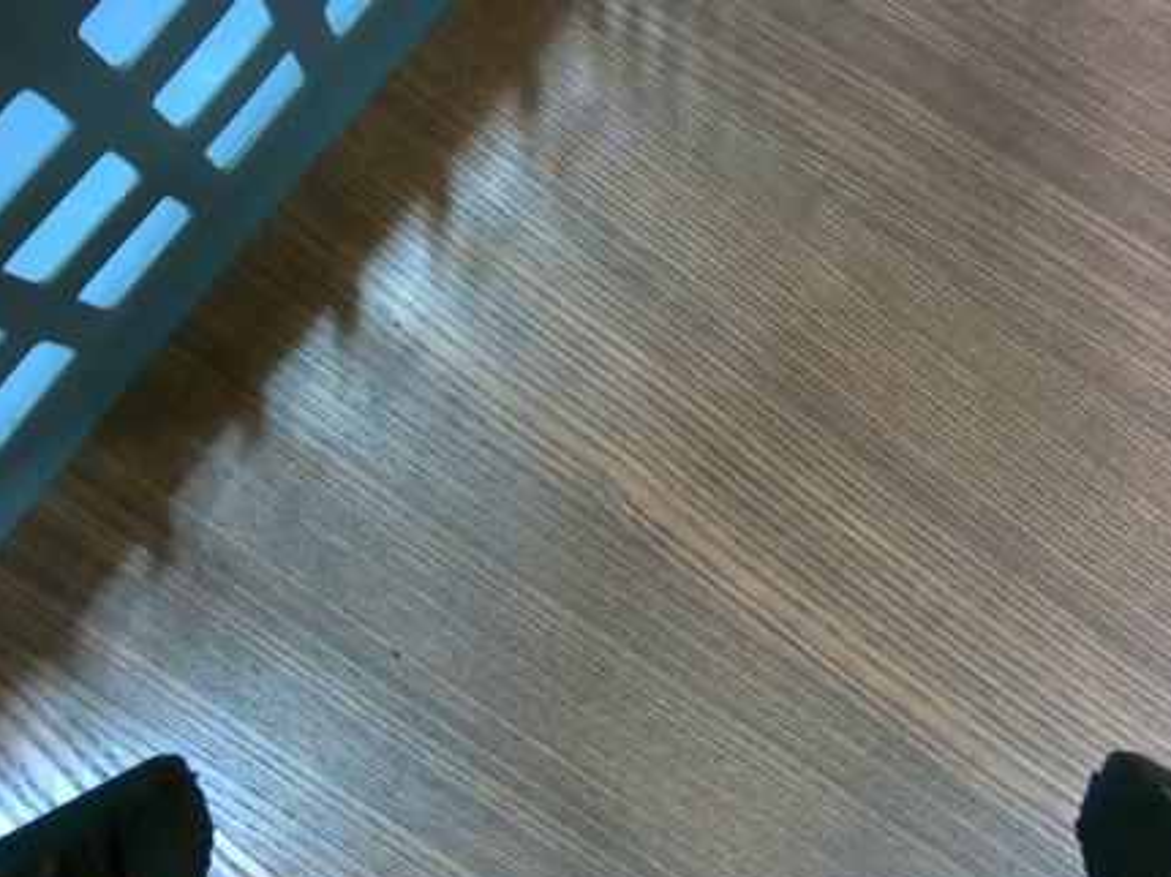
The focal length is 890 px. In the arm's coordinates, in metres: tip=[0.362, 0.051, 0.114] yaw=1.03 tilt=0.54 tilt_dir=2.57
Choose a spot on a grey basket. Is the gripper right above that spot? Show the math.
Grey basket: pixel (44, 151)
Going straight down, the gripper lands at: (641, 673)
Offset right in the picture ≈ -0.096 m
Offset up in the picture ≈ 0.092 m
Picture right, in the arm's axes = (cos(yaw), sin(yaw)) = (cos(1.03), sin(1.03)) = (0.515, 0.857)
Picture up, in the arm's axes = (-sin(yaw), cos(yaw)) = (-0.857, 0.515)
Move = offset right · picture right + offset up · picture up = -0.096 · (0.515, 0.857) + 0.092 · (-0.857, 0.515) = (-0.128, -0.035) m
New position = tip + move = (0.362, 0.051) + (-0.128, -0.035) = (0.234, 0.016) m
Length of the move = √((-0.128)² + (-0.035)²) = 0.133 m
Lined up (within 0.02 m)? 0.133 ≥ 0.02, so no
